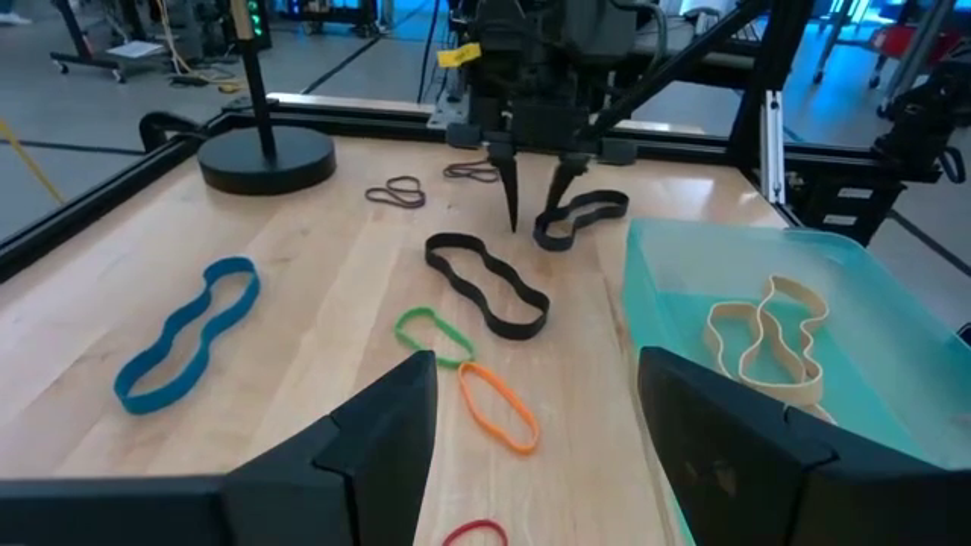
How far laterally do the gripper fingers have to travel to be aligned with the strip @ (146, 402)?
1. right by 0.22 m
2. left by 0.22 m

2

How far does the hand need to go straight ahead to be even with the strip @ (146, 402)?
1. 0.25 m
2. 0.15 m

2

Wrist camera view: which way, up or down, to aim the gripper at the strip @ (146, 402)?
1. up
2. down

2

